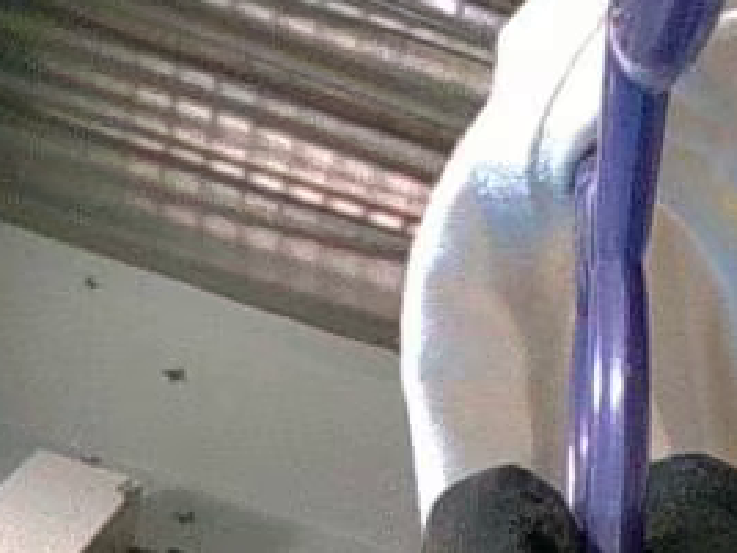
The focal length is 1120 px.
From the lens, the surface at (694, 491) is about 3.1 in away.
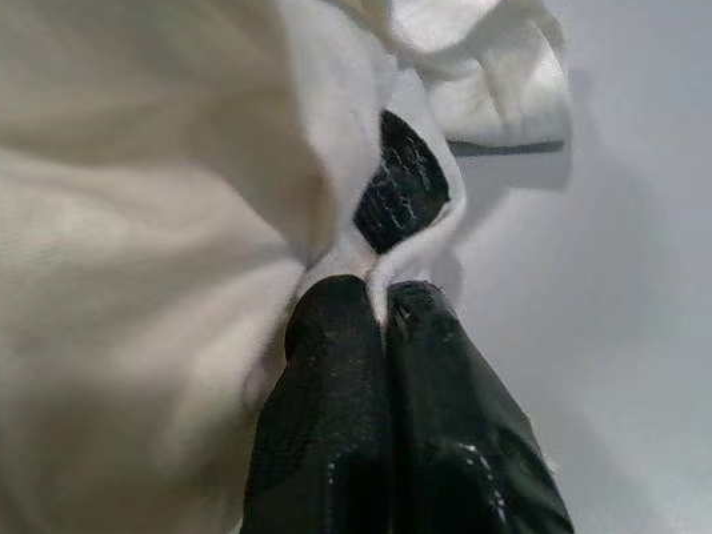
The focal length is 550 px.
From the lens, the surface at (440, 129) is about 5.3 in away.
